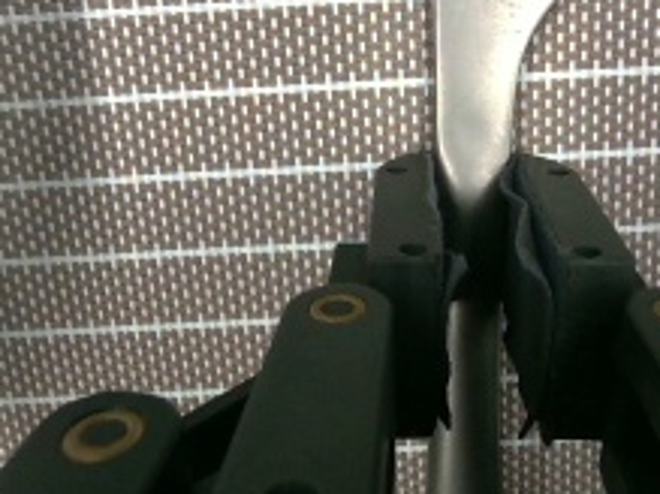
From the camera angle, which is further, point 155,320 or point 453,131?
point 155,320

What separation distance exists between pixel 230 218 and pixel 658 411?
8.5 centimetres

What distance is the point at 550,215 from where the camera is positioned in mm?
85

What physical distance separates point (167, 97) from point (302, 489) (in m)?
0.086

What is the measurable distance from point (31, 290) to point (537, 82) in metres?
0.105

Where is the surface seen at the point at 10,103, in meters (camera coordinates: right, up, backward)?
(-0.057, 0.026, -0.125)

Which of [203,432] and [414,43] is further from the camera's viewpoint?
[414,43]

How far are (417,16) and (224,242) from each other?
5.5 centimetres

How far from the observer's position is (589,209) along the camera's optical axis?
3.39 inches

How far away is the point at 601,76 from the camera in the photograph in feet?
0.375

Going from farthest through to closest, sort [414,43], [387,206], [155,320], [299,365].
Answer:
[155,320], [414,43], [387,206], [299,365]

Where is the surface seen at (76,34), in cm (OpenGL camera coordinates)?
(-4.3, 3.7, -12.0)

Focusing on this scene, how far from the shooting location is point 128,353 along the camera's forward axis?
138mm

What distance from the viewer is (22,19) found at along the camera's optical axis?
120mm

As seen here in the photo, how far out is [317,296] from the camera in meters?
0.078

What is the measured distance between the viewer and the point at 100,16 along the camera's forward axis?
0.118m

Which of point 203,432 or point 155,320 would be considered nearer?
point 203,432

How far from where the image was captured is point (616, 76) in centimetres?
11.4

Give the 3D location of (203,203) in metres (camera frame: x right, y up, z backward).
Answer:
(-0.023, 0.008, -0.126)

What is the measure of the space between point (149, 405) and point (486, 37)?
76 mm

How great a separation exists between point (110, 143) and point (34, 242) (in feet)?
0.083

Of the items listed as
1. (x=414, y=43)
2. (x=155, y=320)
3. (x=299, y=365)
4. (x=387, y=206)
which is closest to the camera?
(x=299, y=365)

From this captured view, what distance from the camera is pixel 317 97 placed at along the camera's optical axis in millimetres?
118
